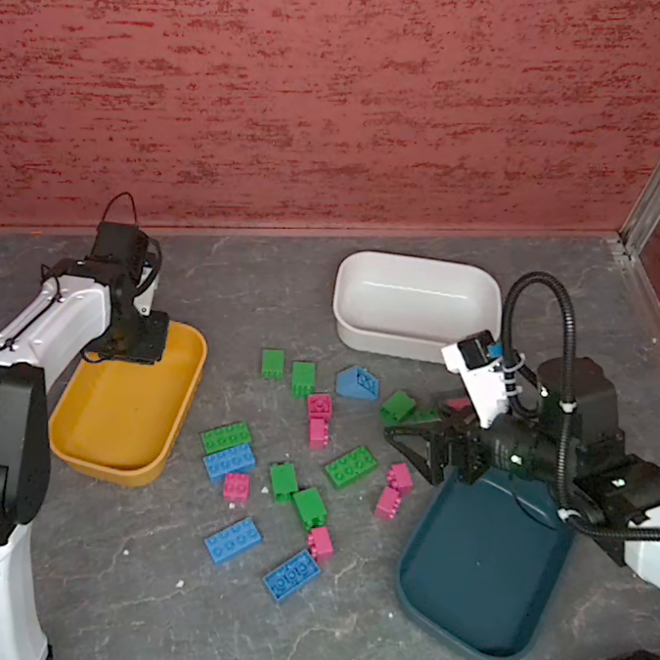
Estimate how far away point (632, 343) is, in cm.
110.9
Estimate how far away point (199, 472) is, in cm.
95.0
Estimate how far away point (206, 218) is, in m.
1.27
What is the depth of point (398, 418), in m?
0.98
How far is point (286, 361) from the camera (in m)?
1.07
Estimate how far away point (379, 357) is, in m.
1.08
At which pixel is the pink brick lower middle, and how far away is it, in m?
(320, 421), 0.976 m
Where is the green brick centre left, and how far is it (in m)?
(283, 478), 0.918 m
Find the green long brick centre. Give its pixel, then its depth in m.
(356, 462), 0.946 m
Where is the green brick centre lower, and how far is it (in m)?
(312, 514), 0.888 m
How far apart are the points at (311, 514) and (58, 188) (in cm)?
70.1
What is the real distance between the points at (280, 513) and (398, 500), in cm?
15.3
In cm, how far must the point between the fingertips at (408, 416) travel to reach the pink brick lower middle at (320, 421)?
19.2
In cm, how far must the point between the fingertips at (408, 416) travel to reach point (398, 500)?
15.6
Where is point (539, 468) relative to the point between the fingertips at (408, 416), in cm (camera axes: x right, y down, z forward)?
10.1, 3.0, -12.7
